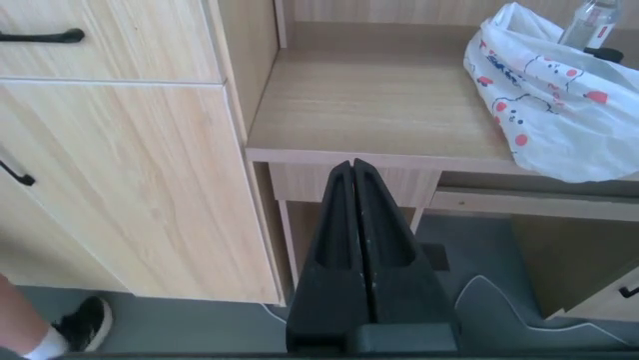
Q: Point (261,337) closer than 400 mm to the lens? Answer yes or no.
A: no
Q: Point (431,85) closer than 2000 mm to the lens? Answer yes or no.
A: yes
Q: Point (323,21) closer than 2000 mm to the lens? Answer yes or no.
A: yes
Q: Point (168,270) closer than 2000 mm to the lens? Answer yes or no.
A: yes
